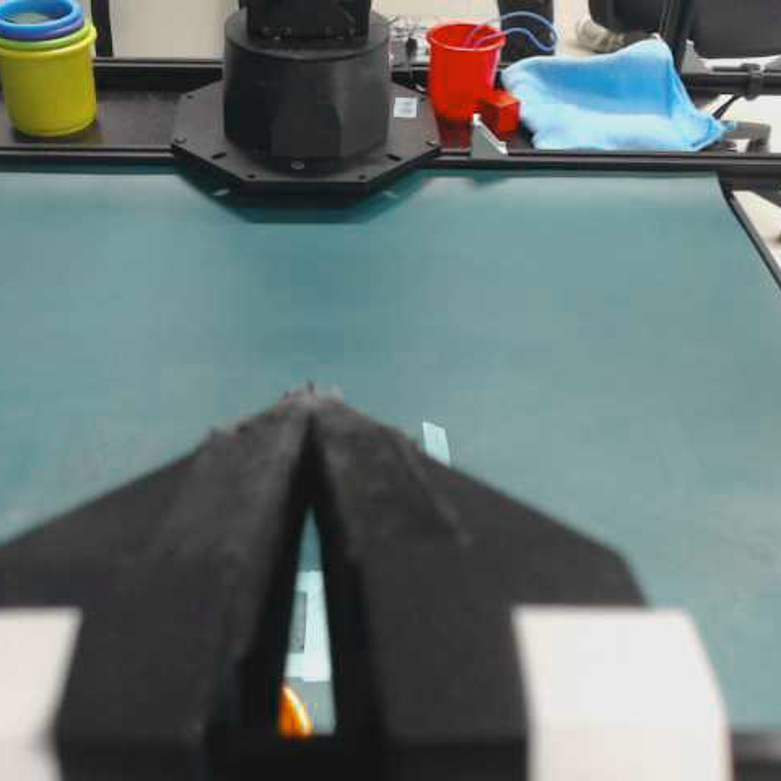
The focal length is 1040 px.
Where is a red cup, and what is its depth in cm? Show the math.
Location: (464, 67)
Opposite edges: (428, 72), (495, 72)
Size in the image = 495 - 428 = 67 px
Actual size ~ 5.1 cm
Distance from the camera = focal length * actual size / size in the image = 1040 * 5.1 / 67 = 79.2 cm
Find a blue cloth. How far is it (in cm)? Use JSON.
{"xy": [612, 96], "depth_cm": 86.0}
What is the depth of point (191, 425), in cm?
53.5
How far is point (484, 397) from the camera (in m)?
0.557
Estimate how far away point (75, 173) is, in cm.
77.4
